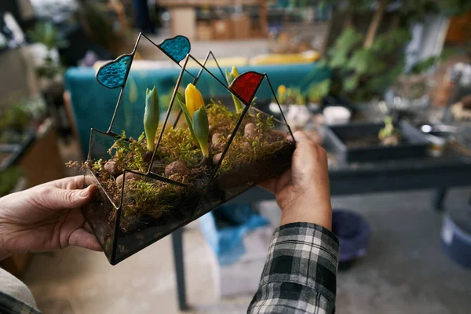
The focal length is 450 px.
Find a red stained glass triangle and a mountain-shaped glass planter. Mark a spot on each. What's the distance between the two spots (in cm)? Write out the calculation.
Red stained glass triangle: at (246, 85), depth ≈ 59.9 cm
Mountain-shaped glass planter: at (177, 149), depth ≈ 63.6 cm
Difference in the image plane ≈ 13.0 cm
Depth difference = 63.6 − 59.9 = 3.7 cm
Straight-line distance = √(difference in the image plane² + depth difference²) = √(13.0² + 3.7²) = 13.5 cm
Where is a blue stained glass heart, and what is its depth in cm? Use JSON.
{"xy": [114, 72], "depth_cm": 58.4}
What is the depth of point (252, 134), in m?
0.68
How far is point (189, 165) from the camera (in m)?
0.63
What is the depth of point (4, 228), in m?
0.66
